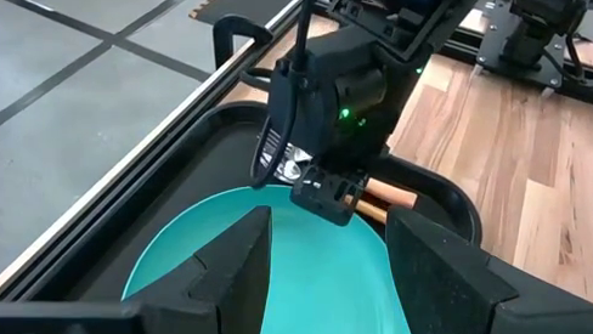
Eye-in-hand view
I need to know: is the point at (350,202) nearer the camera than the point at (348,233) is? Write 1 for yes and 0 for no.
1

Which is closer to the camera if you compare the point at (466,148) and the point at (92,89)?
The point at (466,148).

